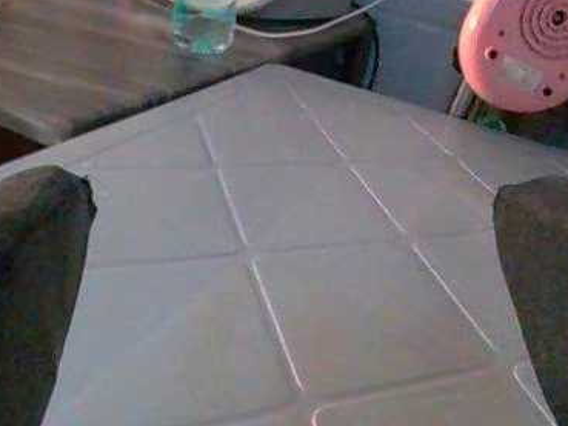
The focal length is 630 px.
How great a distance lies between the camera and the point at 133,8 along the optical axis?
0.77 metres

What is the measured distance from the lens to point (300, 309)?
303 mm

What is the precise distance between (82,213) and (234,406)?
166mm

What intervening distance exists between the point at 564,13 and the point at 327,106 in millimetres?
215

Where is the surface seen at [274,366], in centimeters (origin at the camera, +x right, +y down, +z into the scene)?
(-0.5, 6.4, 26.5)

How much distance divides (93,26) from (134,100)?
0.713ft

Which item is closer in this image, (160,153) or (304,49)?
(160,153)

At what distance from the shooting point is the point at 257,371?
26.0 cm

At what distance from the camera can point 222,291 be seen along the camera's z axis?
30.3 cm

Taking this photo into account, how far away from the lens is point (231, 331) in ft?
0.91

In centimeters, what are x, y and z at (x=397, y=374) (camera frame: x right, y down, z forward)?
(4.8, 6.9, 27.6)

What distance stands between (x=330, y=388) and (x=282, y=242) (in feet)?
0.36

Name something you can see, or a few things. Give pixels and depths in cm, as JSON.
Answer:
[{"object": "white tabletop", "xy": [293, 274], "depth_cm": 32.8}]

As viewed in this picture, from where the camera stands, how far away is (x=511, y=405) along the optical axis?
0.899 feet

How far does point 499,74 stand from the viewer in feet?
1.74

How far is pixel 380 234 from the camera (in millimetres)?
383

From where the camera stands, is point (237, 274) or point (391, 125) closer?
point (237, 274)

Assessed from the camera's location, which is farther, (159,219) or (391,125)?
(391,125)
